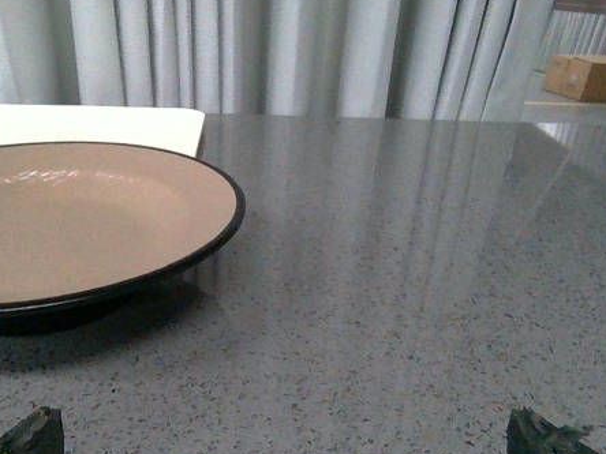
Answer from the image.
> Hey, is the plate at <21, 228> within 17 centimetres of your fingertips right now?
No
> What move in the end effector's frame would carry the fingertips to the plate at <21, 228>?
12.8 centimetres to the left, 4.9 centimetres down, 21.4 centimetres forward
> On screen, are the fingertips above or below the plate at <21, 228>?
Below
